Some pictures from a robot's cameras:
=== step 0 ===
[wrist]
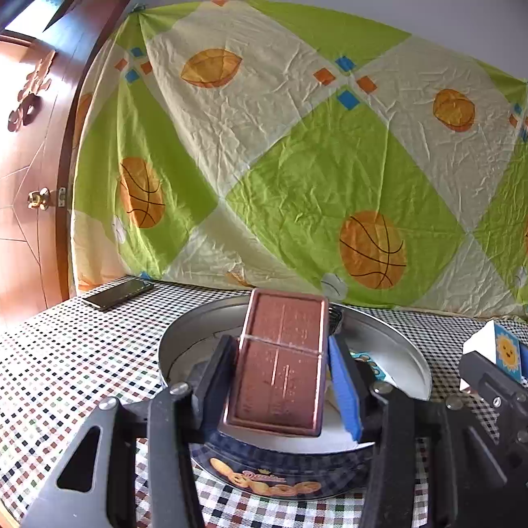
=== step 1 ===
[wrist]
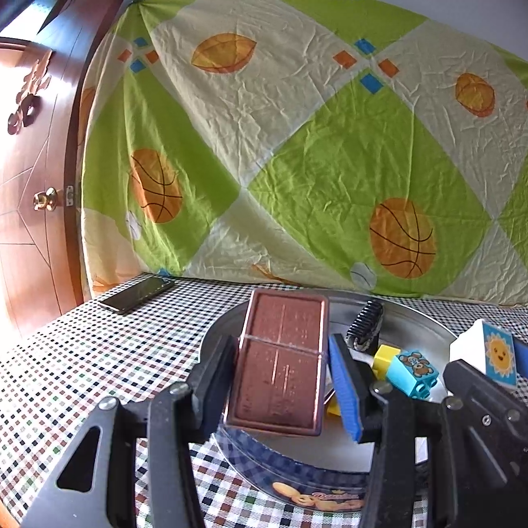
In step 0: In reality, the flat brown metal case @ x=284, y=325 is 41 millimeters wide.
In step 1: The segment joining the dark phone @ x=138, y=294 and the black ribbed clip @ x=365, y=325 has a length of 401 millimeters.
